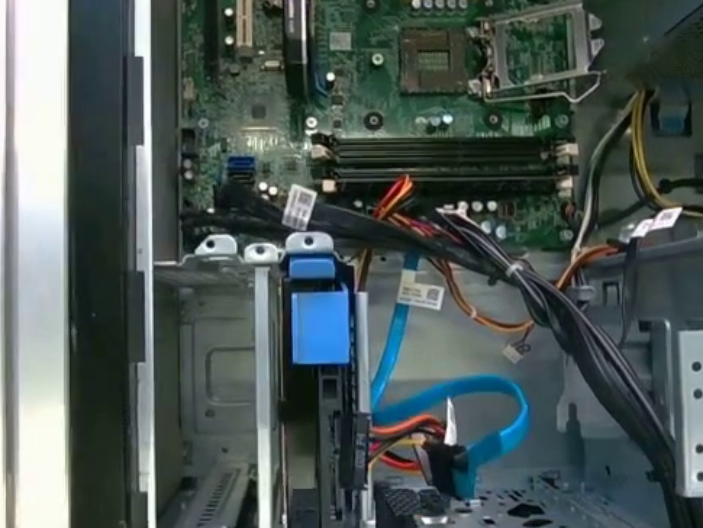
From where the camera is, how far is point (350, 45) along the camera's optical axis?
36.8 cm

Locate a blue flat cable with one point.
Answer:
(512, 432)

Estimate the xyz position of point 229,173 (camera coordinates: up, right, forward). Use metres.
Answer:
(0.055, -0.074, 0.348)

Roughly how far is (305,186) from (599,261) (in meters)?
0.176

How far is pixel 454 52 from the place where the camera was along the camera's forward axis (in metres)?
0.372

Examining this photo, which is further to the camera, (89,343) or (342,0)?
(342,0)

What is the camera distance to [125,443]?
0.609ft

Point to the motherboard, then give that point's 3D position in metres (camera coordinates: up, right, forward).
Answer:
[432,70], at (0.120, 0.050, 0.369)

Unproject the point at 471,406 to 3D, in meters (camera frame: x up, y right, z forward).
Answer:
(-0.092, 0.077, 0.370)

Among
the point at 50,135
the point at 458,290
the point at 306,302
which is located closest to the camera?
the point at 306,302

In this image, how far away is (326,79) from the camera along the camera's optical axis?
1.169 feet

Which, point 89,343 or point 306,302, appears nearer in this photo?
point 89,343

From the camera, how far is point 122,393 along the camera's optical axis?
187 mm

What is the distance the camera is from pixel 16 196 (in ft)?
1.178

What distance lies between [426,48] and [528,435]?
253mm

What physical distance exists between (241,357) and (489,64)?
23.9 cm

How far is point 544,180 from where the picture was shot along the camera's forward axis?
0.357 meters

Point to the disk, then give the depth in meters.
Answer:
(318, 331), 0.210 meters

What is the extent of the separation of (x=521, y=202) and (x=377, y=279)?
10.1 cm

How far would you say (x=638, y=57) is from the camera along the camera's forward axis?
1.056 feet
